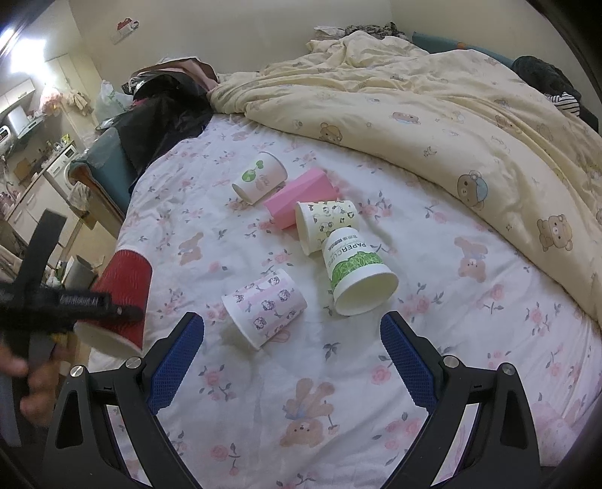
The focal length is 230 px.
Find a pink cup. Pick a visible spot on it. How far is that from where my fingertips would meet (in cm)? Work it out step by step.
Where the fingertips would meet: at (293, 314), depth ≈ 12.9 cm
Pink cup: at (301, 196), depth ≈ 31.3 cm
Ahead = object depth - fingertip depth = 31.3 - 12.9 = 18.4 cm
Right of the fingertips ≈ 1.2 cm
Down from the fingertips ≈ -11.1 cm
Straight-line distance = √(ahead² + right² + down²) = √(18.4² + 1.2² + (-11.1)²) = 21.5 cm
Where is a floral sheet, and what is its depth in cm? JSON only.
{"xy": [452, 339], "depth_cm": 19.0}
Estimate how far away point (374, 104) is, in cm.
38.5
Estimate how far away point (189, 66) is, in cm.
81.8
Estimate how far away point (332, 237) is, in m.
0.258
